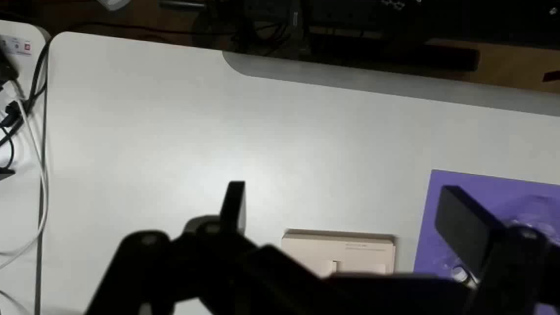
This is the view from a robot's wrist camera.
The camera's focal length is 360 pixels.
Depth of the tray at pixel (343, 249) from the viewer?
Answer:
I'd estimate 598 millimetres.
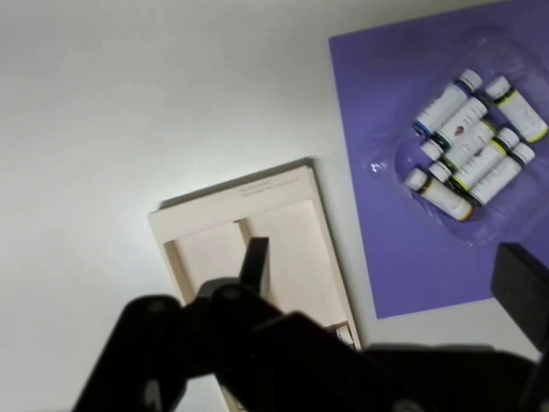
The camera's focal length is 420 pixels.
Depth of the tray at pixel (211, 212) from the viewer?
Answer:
I'd estimate 463 millimetres.
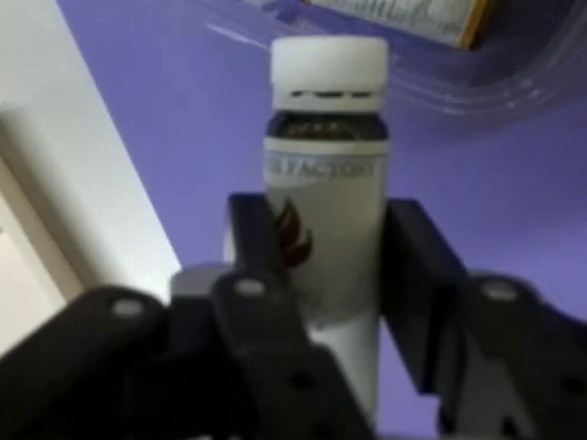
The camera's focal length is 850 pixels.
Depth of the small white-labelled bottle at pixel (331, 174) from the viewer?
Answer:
I'd estimate 158 millimetres.
